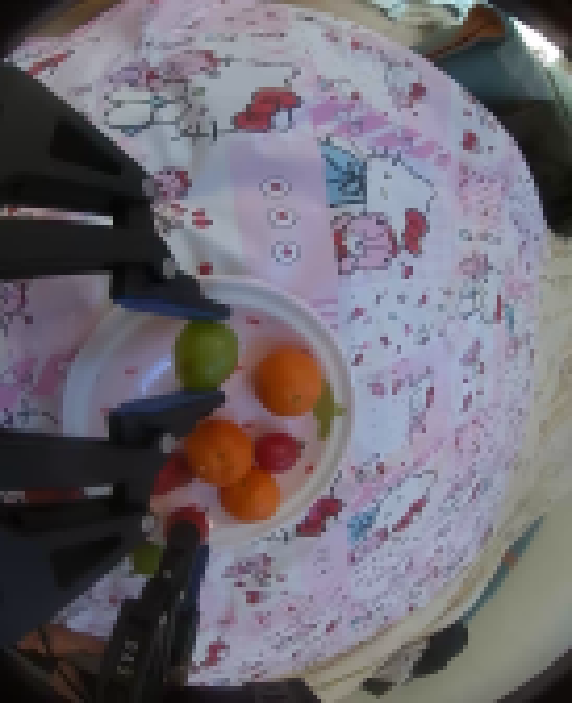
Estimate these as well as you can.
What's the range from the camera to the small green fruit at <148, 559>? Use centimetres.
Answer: 14.3
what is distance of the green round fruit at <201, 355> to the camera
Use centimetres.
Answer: 10.7
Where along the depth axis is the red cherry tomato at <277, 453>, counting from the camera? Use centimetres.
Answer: 17.5
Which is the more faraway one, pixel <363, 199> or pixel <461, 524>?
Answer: pixel <461, 524>
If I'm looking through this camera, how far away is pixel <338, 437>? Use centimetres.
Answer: 19.8
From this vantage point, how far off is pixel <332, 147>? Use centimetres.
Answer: 14.3
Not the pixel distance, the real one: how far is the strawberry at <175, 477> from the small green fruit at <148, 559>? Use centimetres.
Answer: 9.3
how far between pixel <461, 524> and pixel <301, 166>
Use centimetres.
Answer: 63.6
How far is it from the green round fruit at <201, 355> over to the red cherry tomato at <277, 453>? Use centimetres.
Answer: 10.0
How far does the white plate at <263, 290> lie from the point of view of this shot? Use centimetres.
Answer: 14.7
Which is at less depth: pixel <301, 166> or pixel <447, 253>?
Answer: pixel <301, 166>
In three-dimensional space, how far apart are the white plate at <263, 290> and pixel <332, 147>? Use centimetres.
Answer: 11.3
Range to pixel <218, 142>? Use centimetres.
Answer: 12.3
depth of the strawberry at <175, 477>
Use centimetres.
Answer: 14.3
